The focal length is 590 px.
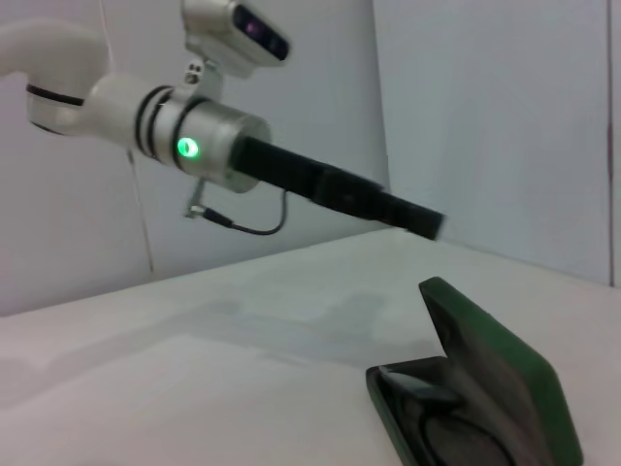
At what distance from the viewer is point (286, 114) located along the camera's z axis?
0.870 metres

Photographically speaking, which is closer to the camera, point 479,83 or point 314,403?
point 314,403

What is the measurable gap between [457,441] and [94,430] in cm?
27.2

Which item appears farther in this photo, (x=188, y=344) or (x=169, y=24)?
(x=169, y=24)

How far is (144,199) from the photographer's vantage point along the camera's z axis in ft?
2.621

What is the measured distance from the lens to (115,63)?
2.470 feet

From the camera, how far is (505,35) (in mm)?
655

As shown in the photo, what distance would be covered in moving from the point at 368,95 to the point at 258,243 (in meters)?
0.289

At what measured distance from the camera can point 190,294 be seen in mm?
747

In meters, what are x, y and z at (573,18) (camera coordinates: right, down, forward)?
(0.247, -0.208, 0.571)

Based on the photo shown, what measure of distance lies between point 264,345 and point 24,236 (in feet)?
1.212

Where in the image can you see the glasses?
[434,406]

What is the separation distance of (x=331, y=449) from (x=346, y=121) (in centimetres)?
61.2

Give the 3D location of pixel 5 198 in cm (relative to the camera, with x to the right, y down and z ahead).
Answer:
(-37.9, -4.4, 72.2)

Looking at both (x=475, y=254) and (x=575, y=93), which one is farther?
(x=475, y=254)

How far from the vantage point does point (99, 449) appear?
1.411ft

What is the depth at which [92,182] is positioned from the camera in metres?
0.763

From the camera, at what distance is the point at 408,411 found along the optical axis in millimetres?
407

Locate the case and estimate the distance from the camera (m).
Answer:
[524, 389], 0.305 m
